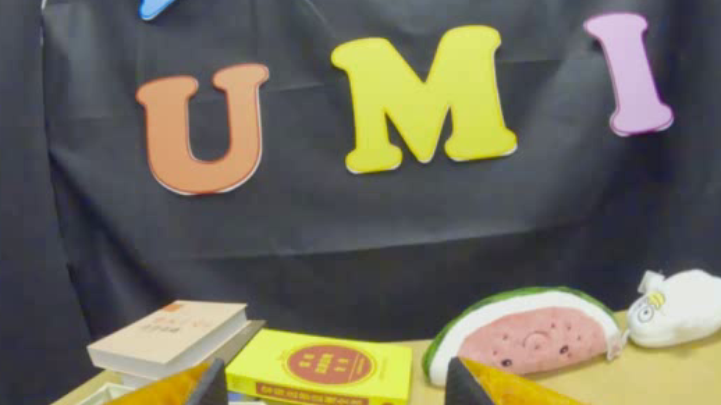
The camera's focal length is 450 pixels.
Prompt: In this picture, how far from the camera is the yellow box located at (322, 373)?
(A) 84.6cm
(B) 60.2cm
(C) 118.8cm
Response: (B)

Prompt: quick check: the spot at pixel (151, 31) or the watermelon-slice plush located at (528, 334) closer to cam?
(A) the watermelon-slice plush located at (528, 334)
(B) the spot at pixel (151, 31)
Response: (A)

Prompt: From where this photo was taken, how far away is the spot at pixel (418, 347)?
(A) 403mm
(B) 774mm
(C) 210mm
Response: (B)

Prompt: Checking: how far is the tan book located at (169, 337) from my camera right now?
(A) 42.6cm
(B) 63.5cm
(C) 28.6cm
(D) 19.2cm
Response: (B)

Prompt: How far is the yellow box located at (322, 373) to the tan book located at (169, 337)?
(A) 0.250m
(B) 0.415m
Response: (A)

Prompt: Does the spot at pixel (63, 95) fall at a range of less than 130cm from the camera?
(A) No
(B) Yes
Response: (B)

